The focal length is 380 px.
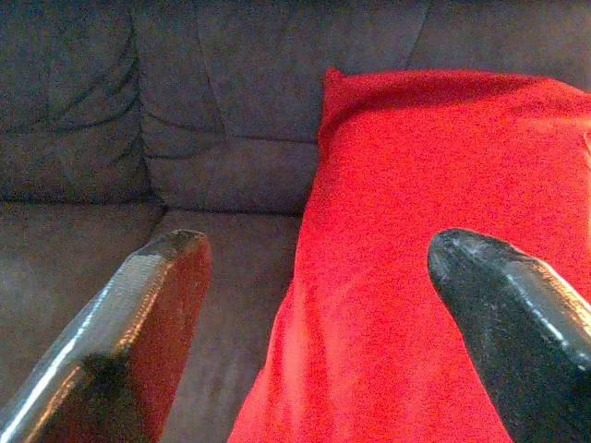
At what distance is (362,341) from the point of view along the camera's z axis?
1.004 ft

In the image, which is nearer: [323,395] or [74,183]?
[323,395]

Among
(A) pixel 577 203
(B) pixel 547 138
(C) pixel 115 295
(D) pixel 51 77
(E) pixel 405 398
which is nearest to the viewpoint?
(C) pixel 115 295

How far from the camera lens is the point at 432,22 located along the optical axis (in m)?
0.465

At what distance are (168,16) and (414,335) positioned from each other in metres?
0.484

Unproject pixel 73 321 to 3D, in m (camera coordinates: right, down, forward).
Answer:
(-0.039, 0.018, 0.064)

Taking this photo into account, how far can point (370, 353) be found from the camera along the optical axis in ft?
0.980

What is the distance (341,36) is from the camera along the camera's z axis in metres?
0.474

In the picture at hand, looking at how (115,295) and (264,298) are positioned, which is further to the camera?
(264,298)

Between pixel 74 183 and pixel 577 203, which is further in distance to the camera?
pixel 74 183

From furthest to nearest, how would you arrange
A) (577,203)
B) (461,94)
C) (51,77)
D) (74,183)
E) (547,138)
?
1. (74,183)
2. (51,77)
3. (461,94)
4. (547,138)
5. (577,203)

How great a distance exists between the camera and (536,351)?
2.41 inches

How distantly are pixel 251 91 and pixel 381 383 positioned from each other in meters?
0.393

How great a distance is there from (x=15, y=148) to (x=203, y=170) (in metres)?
0.282

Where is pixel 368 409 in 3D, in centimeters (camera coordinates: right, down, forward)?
(5.0, 13.8, 27.2)

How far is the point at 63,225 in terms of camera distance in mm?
552

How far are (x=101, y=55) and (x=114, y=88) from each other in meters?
0.043

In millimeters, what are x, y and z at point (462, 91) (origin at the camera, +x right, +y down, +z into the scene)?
(199, -157, 458)

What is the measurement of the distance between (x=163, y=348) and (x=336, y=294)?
281 mm

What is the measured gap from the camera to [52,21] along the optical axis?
0.498 meters

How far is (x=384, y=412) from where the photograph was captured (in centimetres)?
26.9

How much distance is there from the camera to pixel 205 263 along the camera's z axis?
0.095m

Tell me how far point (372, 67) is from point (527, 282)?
464 millimetres
